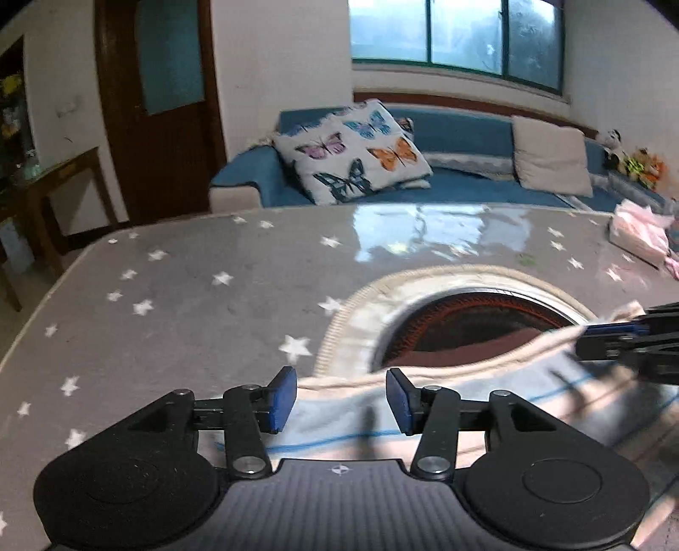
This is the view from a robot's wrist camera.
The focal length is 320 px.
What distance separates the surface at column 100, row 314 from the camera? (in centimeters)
approx. 29.4 centimeters
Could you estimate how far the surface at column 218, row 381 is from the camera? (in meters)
approx. 0.230 meters
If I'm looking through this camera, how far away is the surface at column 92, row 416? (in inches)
approx. 7.6 inches
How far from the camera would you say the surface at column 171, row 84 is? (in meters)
approx. 1.573 meters
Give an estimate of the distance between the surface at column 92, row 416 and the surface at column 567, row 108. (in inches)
approx. 132.5 inches
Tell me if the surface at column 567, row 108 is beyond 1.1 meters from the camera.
yes
